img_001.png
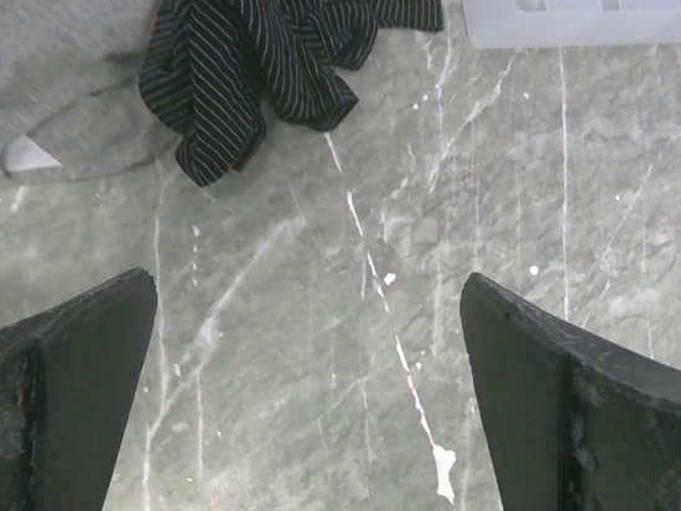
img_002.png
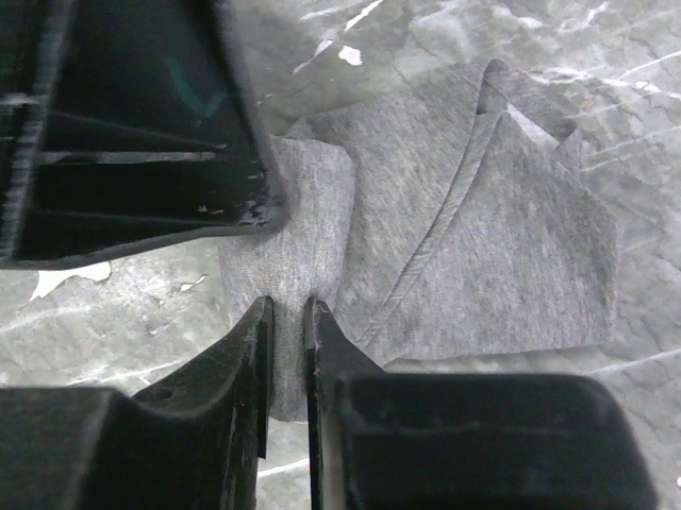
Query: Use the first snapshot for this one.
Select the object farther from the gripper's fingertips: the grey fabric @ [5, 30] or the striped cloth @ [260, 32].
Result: The grey fabric.
